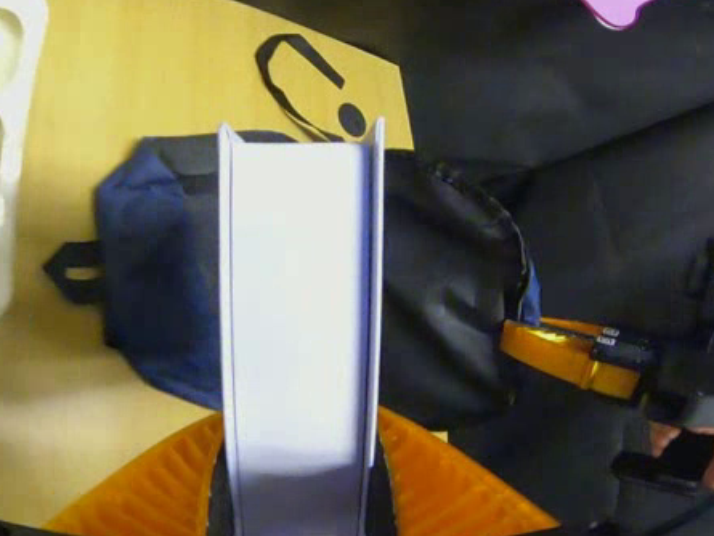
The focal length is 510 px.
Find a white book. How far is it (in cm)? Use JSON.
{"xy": [300, 188], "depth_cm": 11.5}
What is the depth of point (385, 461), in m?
0.11
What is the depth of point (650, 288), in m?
0.79
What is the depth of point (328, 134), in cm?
70.3
